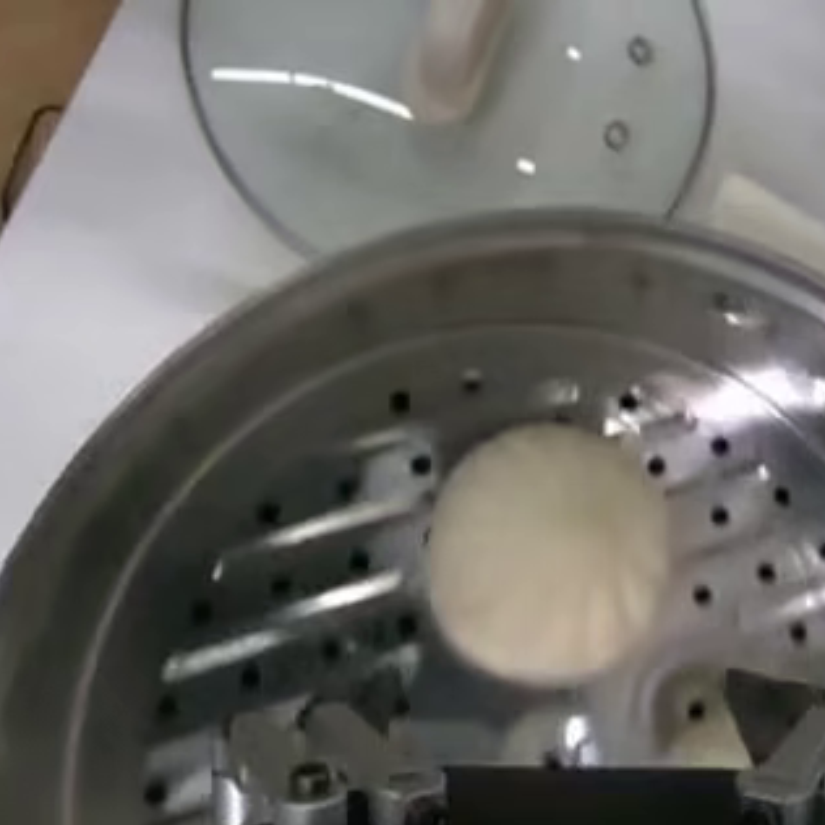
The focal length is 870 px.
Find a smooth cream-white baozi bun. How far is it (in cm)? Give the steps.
Pixel: (552, 526)
Endpoints: (549, 426), (549, 685)
Span in the image = 685 - 426 = 259 px
True span ≈ 7.6 cm
Depth = focal length × true span / span in the image = 870 × 7.6 / 259 = 25.5 cm
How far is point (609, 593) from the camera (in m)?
0.25
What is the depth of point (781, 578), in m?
0.29
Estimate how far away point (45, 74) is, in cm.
117.1
